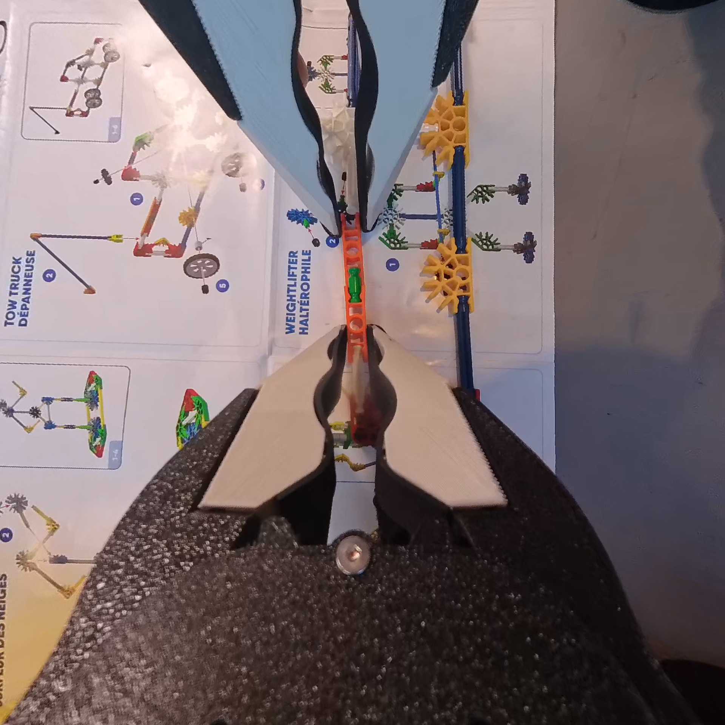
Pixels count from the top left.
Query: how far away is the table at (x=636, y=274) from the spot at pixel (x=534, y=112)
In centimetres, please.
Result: 10.0 centimetres
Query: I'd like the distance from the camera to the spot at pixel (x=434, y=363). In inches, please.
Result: 6.1 inches
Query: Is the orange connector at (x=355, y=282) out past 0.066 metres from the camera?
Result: yes
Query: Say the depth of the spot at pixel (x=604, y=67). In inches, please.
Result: 6.4 inches
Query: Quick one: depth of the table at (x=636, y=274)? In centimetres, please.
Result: 15.5 centimetres
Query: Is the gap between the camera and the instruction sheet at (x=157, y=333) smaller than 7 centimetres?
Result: no
